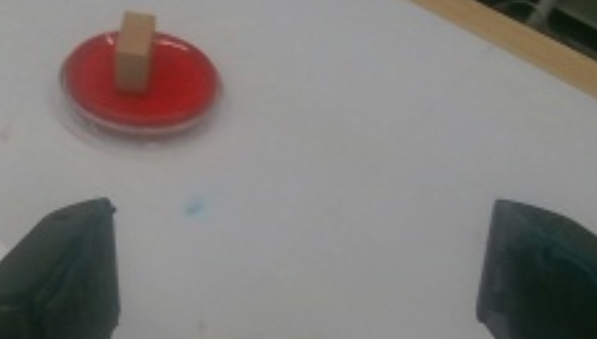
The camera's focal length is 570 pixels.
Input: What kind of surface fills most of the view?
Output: A plain white tabletop
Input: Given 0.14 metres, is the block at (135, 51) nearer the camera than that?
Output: No.
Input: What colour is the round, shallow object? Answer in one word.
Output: Red
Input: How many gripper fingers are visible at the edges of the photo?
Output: Two gripper fingers are visible.
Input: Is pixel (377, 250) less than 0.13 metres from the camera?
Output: No.
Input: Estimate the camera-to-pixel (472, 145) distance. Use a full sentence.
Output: The distance between the lens and pixel (472, 145) is 0.332 metres.
